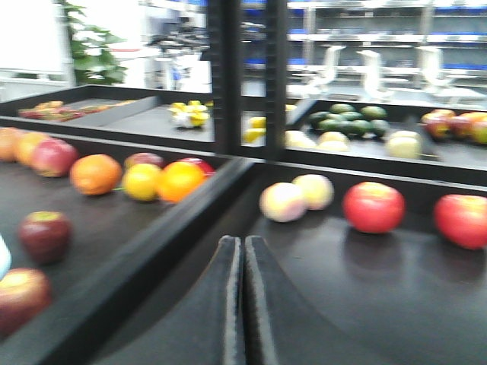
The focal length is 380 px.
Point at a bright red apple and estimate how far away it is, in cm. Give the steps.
Position in the image: (55, 156)
Edge pixels: (41, 175), (64, 141)
Span in the image = √((64 - 41)² + (175 - 141)²) = 41 px
True span ≈ 9.7 cm
Distance from the camera = focal length × true span / span in the image = 380 × 9.7 / 41 = 89.9 cm
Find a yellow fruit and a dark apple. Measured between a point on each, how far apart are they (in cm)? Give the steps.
Yellow fruit: pixel (139, 182), depth ≈ 78.3 cm
Dark apple: pixel (142, 157), depth ≈ 89.4 cm
Gap in the image plane ≈ 5.9 cm
Depth gap = 89.4 - 78.3 = 11.1 cm
Distance = √(gap in the image plane² + depth gap²) = √(5.9² + 11.1²) = 12.6 cm
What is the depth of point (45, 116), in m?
1.517
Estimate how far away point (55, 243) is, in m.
0.579
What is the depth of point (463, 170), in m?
0.817
